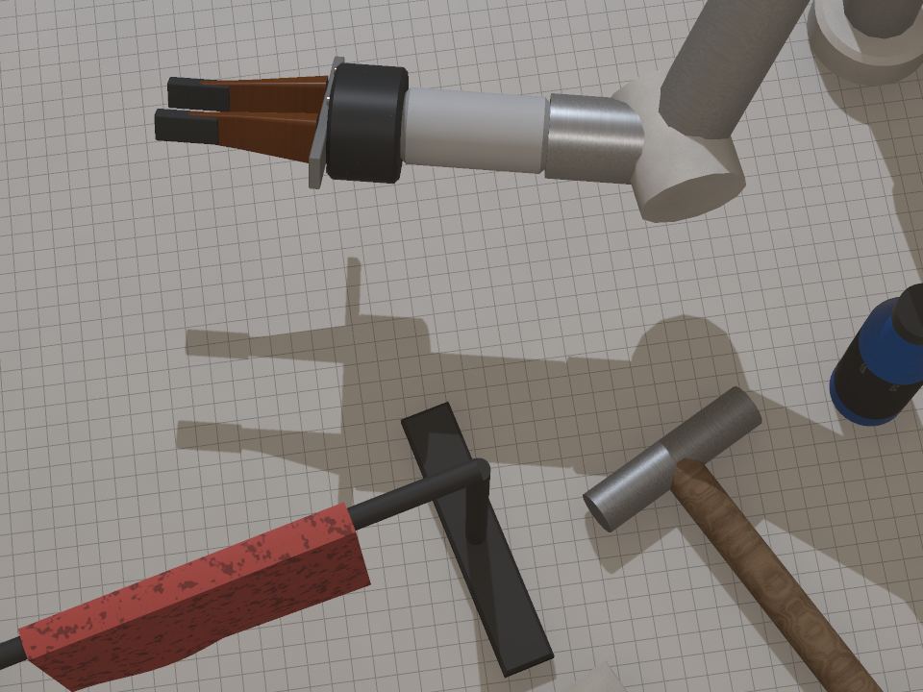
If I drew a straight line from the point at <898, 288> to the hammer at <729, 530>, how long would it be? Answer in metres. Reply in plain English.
From the point at <898, 288> to the hammer at <729, 530> it is 0.192 metres.
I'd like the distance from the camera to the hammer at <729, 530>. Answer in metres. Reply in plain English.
The picture puts the hammer at <729, 530> at a depth of 1.032 metres.
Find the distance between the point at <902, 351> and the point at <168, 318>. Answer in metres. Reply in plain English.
From the point at <902, 351> to the point at <168, 318> it is 0.428 metres.
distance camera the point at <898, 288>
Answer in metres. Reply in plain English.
The point at <898, 288> sits 1.104 metres from the camera.
